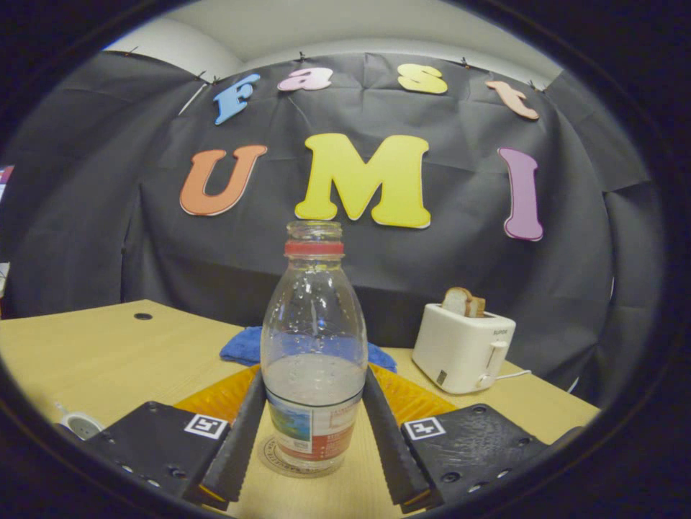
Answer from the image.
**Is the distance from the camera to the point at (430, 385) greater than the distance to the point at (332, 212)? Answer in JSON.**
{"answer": false}

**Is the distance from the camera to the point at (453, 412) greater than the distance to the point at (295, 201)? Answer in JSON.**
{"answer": false}

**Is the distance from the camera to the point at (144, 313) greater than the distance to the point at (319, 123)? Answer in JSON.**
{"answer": false}

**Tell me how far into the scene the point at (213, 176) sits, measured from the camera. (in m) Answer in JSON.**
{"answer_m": 0.676}

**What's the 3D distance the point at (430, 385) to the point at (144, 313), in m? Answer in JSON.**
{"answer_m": 0.772}

